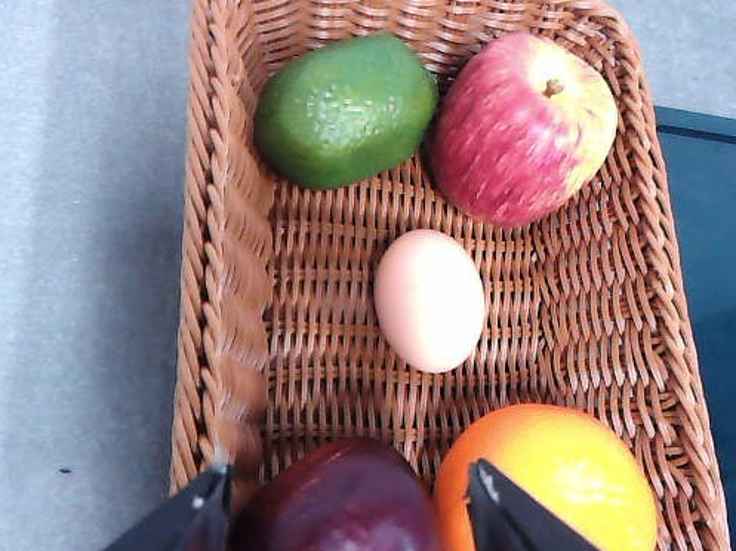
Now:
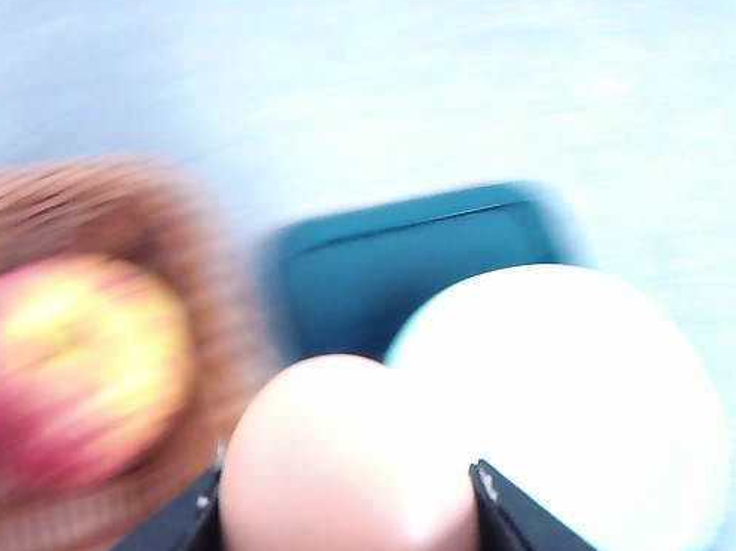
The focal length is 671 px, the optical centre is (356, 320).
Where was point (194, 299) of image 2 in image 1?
[626, 105]
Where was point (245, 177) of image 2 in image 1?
hidden
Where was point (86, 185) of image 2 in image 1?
out of view
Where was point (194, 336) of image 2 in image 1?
[619, 133]
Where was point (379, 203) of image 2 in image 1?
[714, 115]
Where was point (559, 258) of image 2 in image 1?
out of view
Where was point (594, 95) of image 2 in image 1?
out of view
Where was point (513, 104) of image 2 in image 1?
out of view
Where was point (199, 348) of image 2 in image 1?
[620, 142]
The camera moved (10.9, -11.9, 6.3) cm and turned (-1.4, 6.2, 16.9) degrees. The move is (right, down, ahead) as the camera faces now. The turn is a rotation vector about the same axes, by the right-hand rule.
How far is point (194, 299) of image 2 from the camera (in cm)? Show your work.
Same point in image 1: (626, 105)
Lens distortion: small
Without the rotation = (626, 105) rotated by (1.4, -6.2, -16.9) degrees = (474, 37)
Parallax in x = 474 - 194 = 280 px
Pixels from centre = 474 - 356 = 118 px
Depth = (focal length · move right - pixels from centre · move ahead) / parallax = (671 · 10.9 - 118 · 6.3) / 280 = (7313.9 - 743.4) / 280 = 6570.5 / 280 = 23.5 cm
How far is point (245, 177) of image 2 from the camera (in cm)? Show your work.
Same point in image 1: hidden, so can't triangulate
Depth ≈ 33.1 cm
